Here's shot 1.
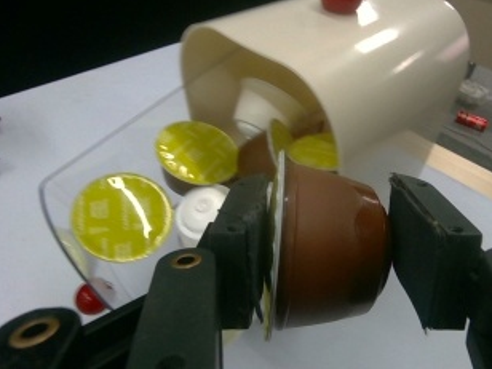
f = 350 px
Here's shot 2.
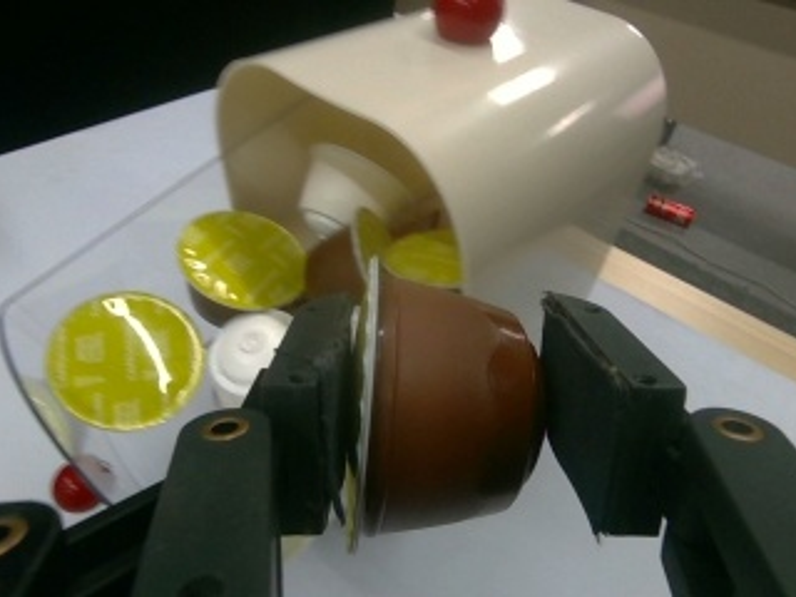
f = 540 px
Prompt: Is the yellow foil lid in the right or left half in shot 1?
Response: left

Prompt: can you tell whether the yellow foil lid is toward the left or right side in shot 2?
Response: left

